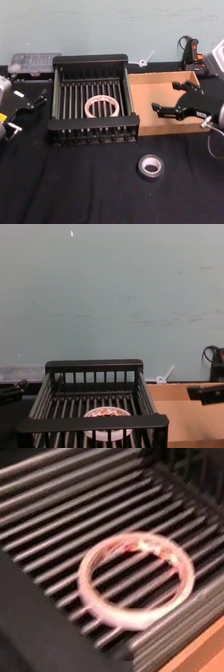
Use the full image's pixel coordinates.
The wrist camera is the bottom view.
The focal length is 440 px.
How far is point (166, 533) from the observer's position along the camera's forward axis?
42.3 centimetres

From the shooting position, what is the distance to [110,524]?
42.3 centimetres

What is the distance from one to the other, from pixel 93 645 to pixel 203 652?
0.315ft

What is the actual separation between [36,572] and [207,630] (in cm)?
16.0

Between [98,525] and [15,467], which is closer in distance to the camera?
[15,467]

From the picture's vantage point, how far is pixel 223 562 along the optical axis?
39.4cm

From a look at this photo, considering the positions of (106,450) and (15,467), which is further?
(106,450)

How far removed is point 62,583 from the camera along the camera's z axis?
1.218ft

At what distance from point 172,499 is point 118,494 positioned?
5.6 centimetres

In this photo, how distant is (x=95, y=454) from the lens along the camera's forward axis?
425 mm

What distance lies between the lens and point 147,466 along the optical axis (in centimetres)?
47.8

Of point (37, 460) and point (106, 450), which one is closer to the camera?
point (37, 460)

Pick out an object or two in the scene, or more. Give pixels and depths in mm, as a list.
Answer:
- white tape [183,586]: 359 mm

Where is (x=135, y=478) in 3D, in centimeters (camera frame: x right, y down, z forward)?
(2.5, -8.7, 47.6)

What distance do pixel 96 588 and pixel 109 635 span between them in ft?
0.173

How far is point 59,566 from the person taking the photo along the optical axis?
1.268 feet

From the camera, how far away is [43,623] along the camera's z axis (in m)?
0.257

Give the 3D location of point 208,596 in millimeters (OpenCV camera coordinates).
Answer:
(63, 24, 283)
